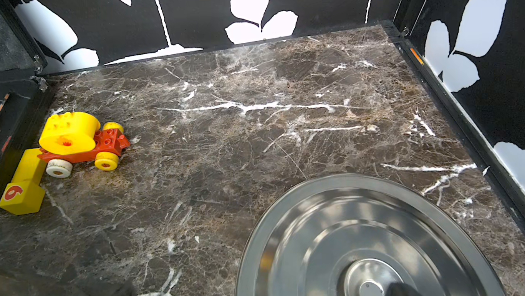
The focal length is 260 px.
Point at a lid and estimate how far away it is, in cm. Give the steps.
Location: (351, 234)
Edge pixels: (239, 271), (494, 272)
Span in pixels = √((494 - 239)² + (272 - 271)²) = 255 px
Physical span ≈ 26.2 cm
Distance = focal length × physical span / span in pixels = 260 × 26.2 / 255 = 26.7 cm
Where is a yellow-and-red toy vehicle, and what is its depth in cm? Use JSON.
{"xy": [72, 141], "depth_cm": 32.3}
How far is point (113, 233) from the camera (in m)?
0.311
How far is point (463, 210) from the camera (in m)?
0.302
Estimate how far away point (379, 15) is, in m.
0.527
